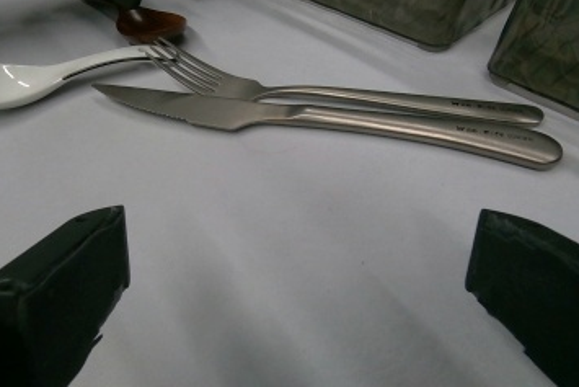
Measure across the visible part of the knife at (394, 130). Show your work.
Physical size ≈ 21.7 cm
Endpoints: (107, 95), (562, 152)
Size in pixels = √((562 - 107)² + (152 - 95)²) = 459 px
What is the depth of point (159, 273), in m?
0.134
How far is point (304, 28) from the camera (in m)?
0.227
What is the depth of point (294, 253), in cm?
13.1
